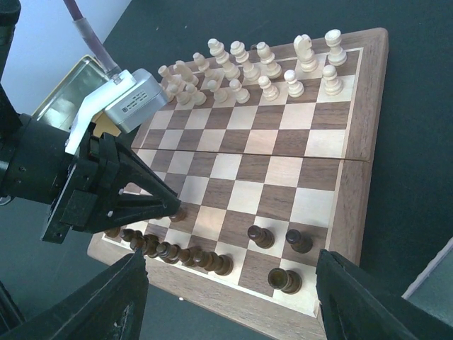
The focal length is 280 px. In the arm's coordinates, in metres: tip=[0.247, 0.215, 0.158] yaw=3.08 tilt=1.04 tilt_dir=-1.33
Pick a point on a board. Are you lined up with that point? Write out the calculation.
Board: at (282, 164)
Where the gripper would land if lowered vertically: (312, 297)
Error right in the picture ~ -0.011 m
Error up in the picture ~ 0.110 m
Picture right, in the arm's axes = (cos(yaw), sin(yaw)) = (cos(3.08), sin(3.08)) = (-0.998, 0.062)
Picture up, in the arm's axes = (-sin(yaw), cos(yaw)) = (-0.062, -0.998)
Move = error right * picture right + error up * picture up = -0.011 * (-0.998, 0.062) + 0.110 * (-0.062, -0.998) = (0.004, -0.110) m
New position = tip + move = (0.247, 0.215) + (0.004, -0.110) = (0.251, 0.105) m
Distance to move = sqrt(0.004**2 + (-0.110)**2) = 0.110 m
Lined up (within 0.02 m)? 0.110 >= 0.02, so no
